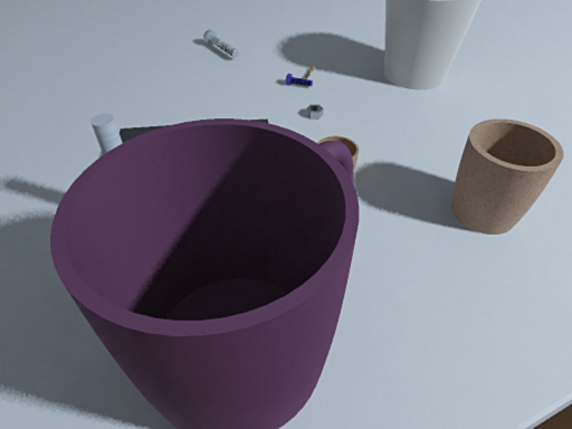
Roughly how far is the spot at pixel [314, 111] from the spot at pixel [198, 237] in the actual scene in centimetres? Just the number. 18.7
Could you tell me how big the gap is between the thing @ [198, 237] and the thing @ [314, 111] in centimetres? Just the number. 14.6
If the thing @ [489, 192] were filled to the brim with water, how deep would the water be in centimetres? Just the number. 5.3
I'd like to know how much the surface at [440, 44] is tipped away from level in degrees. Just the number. 81
